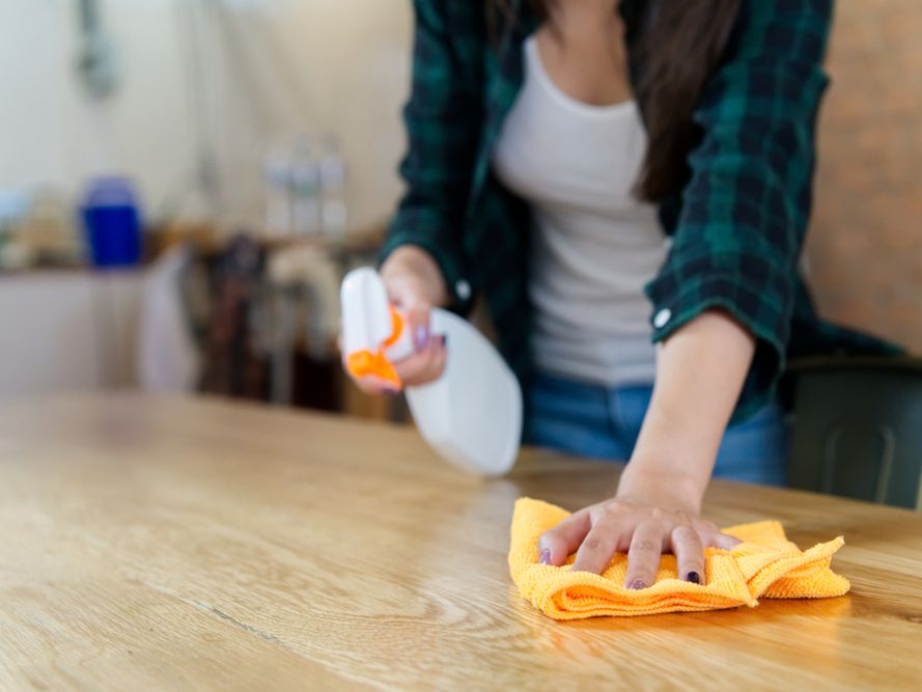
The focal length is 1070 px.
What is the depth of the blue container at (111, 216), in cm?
412.9
